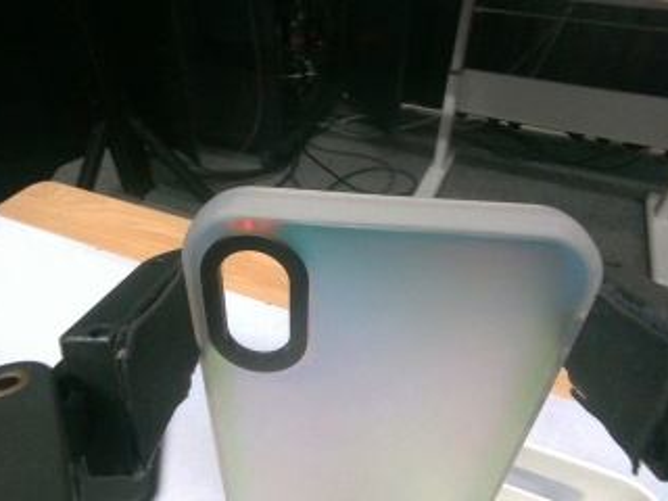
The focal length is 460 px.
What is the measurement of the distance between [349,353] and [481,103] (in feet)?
5.338

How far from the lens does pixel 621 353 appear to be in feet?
0.247

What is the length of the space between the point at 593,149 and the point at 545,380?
6.987 feet

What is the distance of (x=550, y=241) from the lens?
0.224ft

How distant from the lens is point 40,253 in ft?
1.514

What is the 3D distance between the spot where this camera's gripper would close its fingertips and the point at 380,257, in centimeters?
4.2

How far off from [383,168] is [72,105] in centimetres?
108.8

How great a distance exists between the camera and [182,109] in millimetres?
1443

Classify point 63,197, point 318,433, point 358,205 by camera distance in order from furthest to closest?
point 63,197 → point 318,433 → point 358,205

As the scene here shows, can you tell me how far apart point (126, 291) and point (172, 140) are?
1.582 m

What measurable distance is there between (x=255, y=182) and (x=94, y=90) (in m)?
0.598

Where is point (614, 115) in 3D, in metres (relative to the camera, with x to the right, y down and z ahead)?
(0.871, -0.418, 1.407)

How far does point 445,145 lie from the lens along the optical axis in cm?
165.5

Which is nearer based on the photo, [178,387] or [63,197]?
[178,387]

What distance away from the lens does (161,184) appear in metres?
1.680

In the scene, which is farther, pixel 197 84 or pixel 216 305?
pixel 197 84

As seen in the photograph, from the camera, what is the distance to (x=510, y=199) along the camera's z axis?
1.637 meters

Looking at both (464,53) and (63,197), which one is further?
(464,53)

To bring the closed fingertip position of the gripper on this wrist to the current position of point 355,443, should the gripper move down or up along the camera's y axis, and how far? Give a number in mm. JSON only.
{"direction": "down", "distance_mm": 33}

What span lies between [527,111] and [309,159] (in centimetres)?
81.0

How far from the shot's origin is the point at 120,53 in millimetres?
1352

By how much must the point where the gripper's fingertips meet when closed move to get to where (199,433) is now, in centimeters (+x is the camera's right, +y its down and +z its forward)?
(-10.4, 12.4, 20.9)

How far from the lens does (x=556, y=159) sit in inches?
71.93

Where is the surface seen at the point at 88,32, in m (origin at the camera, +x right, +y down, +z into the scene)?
(-0.683, -0.608, 1.246)

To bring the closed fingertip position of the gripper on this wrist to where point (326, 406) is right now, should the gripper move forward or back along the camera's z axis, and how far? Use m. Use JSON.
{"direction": "back", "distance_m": 0.025}

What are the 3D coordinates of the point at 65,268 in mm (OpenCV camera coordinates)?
(-267, 18, 446)

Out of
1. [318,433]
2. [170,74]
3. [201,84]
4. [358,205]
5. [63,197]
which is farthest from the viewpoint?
[201,84]
